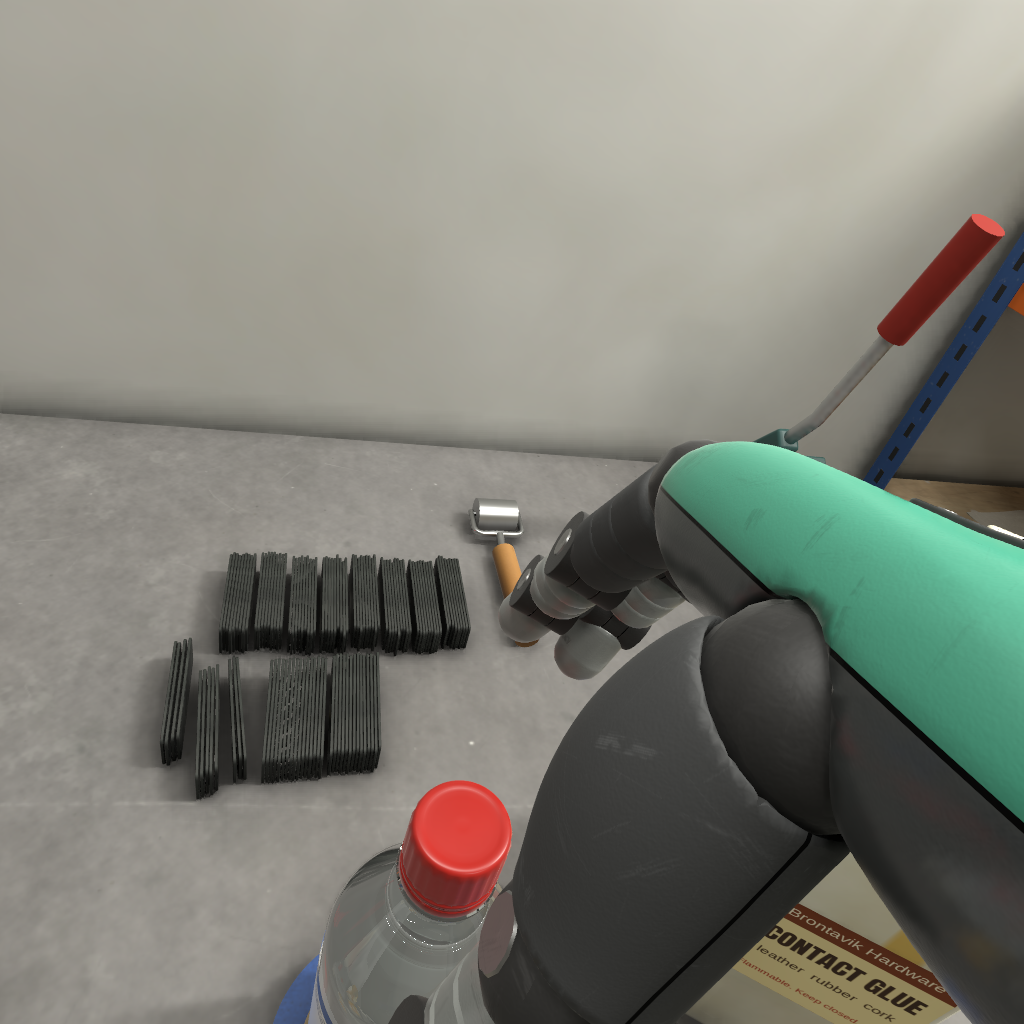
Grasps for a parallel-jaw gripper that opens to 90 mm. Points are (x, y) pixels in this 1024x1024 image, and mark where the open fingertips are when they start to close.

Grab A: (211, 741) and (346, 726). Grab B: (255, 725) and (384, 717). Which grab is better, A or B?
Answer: B

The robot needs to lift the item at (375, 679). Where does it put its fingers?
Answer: [[256, 721], [385, 719]]

